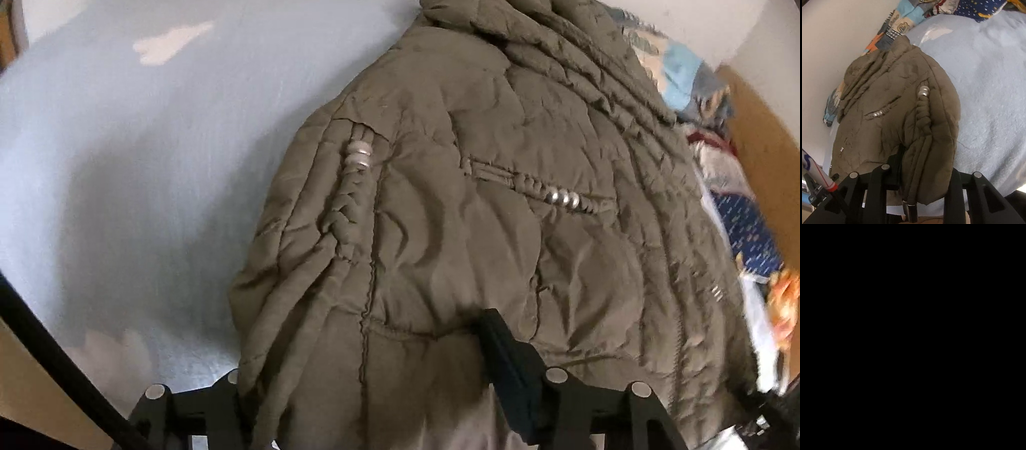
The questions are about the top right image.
Input: in the picture how much farther away the jacket at (890, 103) is than pixel (988, 120)
Output: 8.2 centimetres
Input: distance camera the blue blanket at (1002, 86)
Output: 10.1 centimetres
Input: pixel (973, 115) vs pixel (928, 31), which is further away
Output: Pixel (928, 31)
Input: Can you tell how far pixel (849, 151) is from the camera?
Output: 23.4 centimetres
